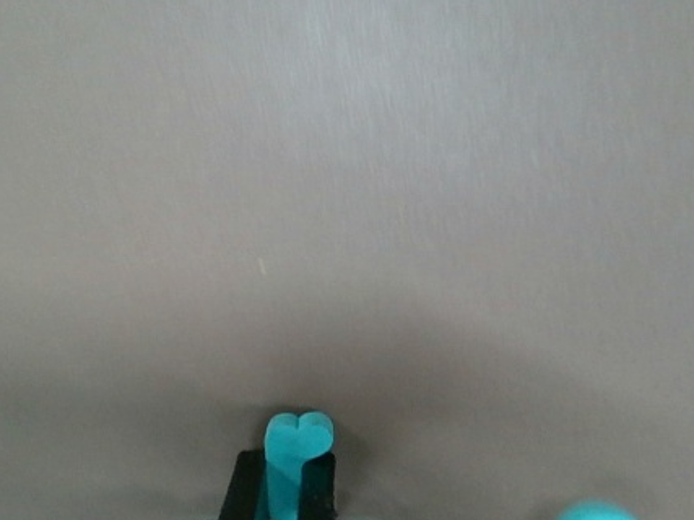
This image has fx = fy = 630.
the teal letter @ [298, 444] range from camera: 15 centimeters.
distance from camera to the spot at [506, 62]: 15 centimeters.
camera range to the spot at [571, 153]: 15 centimeters.
range to the spot at [54, 307]: 16 centimeters.
